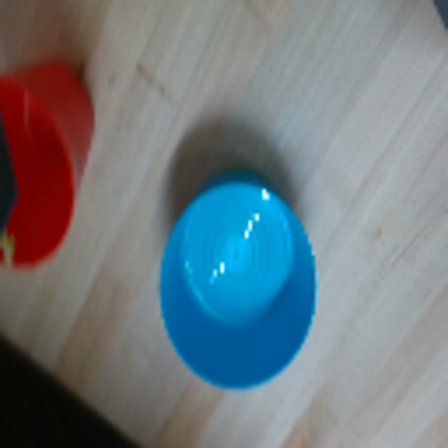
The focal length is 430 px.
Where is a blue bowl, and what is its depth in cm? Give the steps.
Pixel: (239, 285)
Edges: (162, 280), (313, 280)
Span in the image = 313 - 162 = 151 px
Physical span: about 11.9 cm
Distance from the camera = focal length * physical span / span in the image = 430 * 11.9 / 151 = 33.9 cm
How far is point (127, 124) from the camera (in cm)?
34.8
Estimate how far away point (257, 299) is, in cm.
37.1
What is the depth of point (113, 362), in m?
0.408
